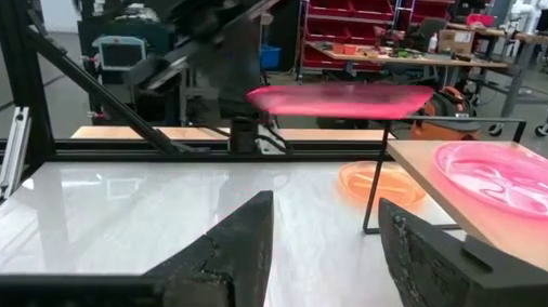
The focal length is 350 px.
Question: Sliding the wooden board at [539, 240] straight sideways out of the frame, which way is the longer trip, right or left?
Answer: left

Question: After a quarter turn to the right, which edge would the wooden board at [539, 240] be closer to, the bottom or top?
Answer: bottom

